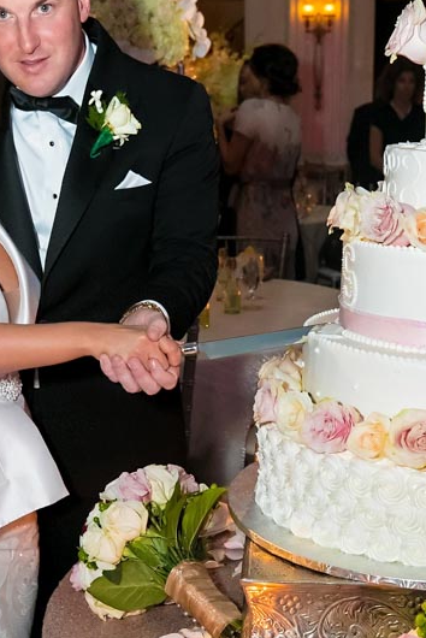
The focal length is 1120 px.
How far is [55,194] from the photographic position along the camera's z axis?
277 cm

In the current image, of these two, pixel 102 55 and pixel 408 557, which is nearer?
pixel 408 557

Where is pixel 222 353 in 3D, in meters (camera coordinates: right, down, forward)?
(0.03, 0.11, 3.53)

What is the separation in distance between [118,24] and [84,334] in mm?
2731

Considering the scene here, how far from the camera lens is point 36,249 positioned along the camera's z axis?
270cm

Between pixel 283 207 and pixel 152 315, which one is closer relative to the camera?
pixel 152 315

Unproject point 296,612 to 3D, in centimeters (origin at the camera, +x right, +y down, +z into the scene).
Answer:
(15, 51, 191)

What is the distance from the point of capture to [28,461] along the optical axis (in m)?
2.33

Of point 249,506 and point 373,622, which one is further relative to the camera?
point 249,506

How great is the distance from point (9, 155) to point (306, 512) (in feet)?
3.87

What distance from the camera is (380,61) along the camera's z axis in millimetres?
14127

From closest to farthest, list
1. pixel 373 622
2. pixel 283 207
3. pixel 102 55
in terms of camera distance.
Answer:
1. pixel 373 622
2. pixel 102 55
3. pixel 283 207

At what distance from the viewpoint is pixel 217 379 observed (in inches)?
192

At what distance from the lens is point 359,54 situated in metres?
13.7

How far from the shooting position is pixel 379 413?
2.01 meters

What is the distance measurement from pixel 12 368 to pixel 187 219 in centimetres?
77

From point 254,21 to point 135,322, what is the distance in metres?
12.1

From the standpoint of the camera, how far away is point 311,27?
13.4 metres

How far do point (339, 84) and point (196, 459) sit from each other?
30.8 feet

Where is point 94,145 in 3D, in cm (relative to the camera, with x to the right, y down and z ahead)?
(-28, -41, 269)

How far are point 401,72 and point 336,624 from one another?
20.3 feet

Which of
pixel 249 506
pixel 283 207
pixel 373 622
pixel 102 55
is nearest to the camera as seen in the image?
pixel 373 622

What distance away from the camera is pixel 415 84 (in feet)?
26.0
